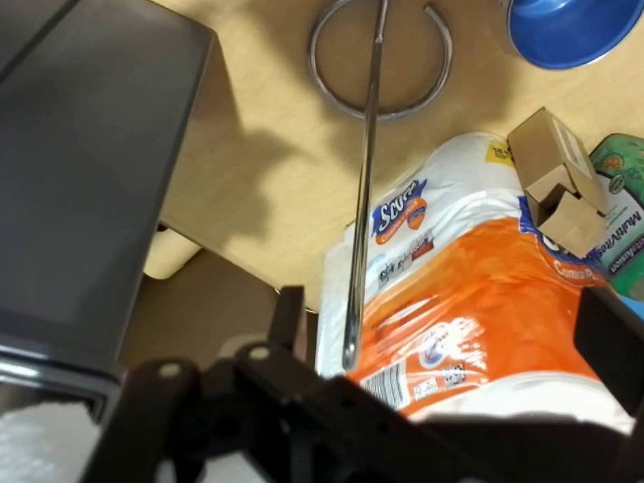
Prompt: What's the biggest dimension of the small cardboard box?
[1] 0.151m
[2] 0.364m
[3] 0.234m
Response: 1

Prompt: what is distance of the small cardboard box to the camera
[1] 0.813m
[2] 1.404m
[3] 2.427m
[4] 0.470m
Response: 4

